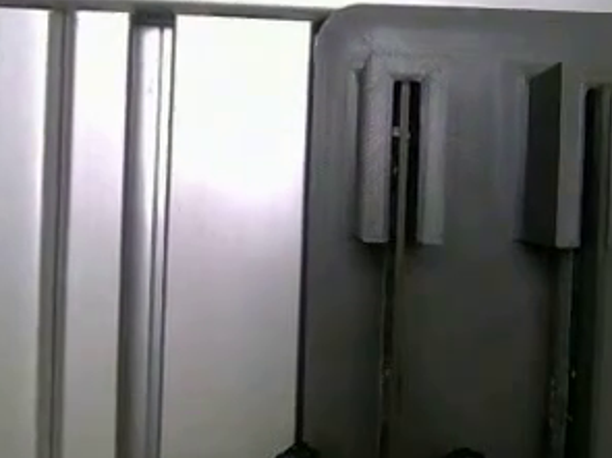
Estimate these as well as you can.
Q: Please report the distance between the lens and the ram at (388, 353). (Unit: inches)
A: 6.7 in
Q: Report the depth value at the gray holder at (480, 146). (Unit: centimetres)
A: 17.2 cm
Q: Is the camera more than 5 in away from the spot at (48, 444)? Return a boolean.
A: True
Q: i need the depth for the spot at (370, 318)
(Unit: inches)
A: 6.8 in
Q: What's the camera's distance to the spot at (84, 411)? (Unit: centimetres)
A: 17.9 cm
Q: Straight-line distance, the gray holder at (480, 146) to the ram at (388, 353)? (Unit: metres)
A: 0.048 m
